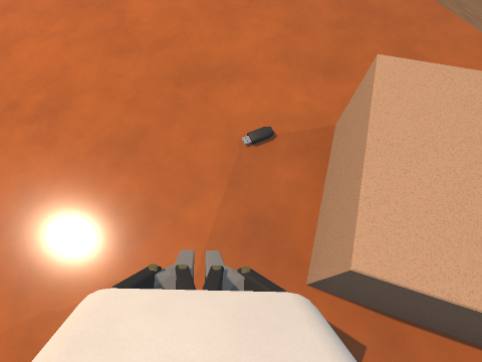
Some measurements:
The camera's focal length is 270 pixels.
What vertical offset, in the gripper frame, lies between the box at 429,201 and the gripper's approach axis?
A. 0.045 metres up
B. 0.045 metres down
A. 0.045 metres up

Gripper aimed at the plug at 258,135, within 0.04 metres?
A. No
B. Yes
A. No

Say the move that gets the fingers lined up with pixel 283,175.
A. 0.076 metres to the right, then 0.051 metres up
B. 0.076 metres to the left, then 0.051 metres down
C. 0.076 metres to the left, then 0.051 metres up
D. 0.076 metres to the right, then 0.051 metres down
A. 0.076 metres to the right, then 0.051 metres up

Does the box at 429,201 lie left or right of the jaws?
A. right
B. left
A. right

